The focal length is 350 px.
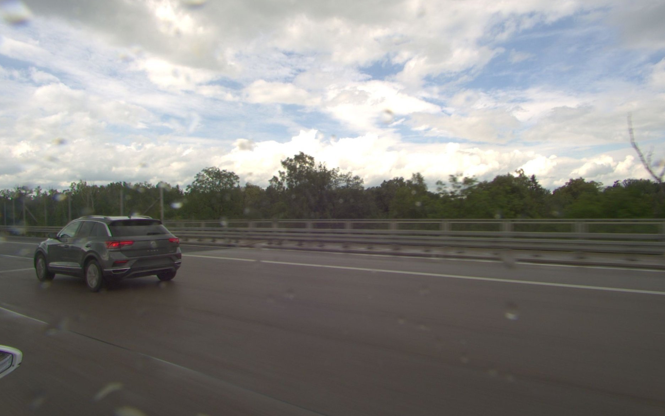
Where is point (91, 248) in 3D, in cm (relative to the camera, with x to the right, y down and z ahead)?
(-505, 81, 724)

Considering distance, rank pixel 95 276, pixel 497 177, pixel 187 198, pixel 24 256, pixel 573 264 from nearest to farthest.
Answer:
pixel 95 276 → pixel 573 264 → pixel 24 256 → pixel 497 177 → pixel 187 198

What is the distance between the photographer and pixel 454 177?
40.5 meters

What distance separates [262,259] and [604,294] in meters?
9.96

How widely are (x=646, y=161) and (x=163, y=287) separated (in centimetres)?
4331

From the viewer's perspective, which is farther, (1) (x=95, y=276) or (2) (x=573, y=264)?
(2) (x=573, y=264)

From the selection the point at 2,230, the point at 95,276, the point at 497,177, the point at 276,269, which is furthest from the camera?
the point at 497,177

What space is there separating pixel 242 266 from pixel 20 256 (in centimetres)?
970

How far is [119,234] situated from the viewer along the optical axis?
6.79m

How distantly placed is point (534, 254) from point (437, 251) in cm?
345

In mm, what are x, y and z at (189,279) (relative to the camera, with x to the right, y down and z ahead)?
(-3231, 1552, 7807)

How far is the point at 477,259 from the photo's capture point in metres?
12.6

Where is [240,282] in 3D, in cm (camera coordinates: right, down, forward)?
(-216, 166, 807)

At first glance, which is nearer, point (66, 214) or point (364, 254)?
point (364, 254)

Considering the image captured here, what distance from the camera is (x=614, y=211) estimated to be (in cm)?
2997

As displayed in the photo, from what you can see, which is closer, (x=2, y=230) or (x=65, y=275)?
(x=65, y=275)

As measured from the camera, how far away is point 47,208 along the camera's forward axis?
130 ft

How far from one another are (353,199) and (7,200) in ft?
177

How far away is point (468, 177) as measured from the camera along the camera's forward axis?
3686 centimetres

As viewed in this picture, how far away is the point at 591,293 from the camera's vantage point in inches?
280

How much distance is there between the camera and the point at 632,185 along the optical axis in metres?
29.2

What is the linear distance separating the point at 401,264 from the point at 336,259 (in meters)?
2.49

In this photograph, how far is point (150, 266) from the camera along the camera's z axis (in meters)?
6.35
